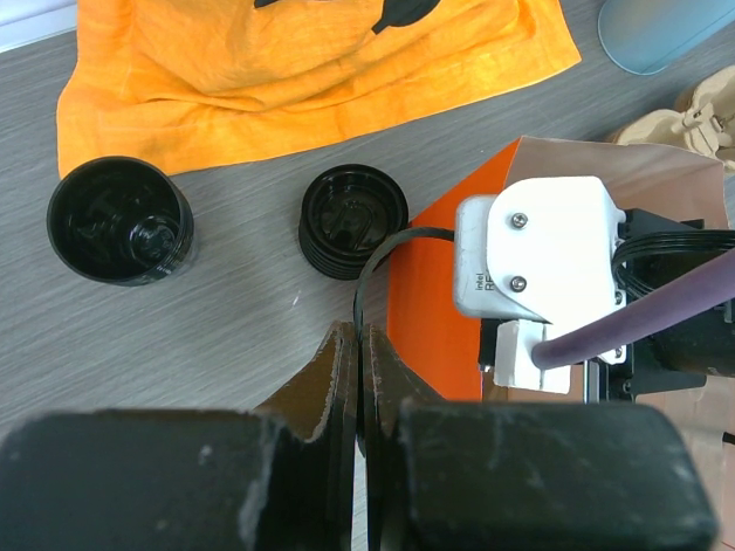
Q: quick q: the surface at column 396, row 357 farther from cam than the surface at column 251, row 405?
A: no
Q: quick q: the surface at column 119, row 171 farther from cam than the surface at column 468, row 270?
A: yes
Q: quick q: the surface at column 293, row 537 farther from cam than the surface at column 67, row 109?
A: no
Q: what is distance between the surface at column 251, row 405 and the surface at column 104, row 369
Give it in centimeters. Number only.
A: 13.5
